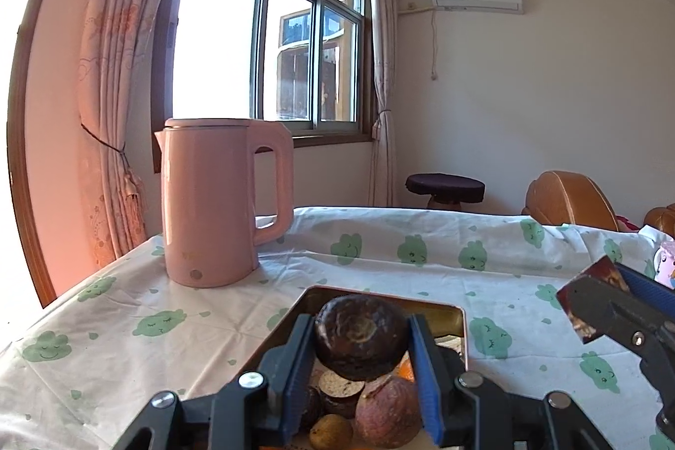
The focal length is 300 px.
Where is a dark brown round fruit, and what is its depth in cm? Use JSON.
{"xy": [360, 336], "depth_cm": 10.4}
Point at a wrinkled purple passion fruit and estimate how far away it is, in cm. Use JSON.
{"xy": [389, 410], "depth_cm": 15.7}
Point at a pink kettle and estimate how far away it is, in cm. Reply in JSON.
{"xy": [216, 199], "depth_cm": 33.9}
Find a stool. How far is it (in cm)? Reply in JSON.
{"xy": [443, 188], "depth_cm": 201.8}
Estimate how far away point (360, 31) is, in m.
1.98
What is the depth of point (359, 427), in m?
0.16
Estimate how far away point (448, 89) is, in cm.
226.1
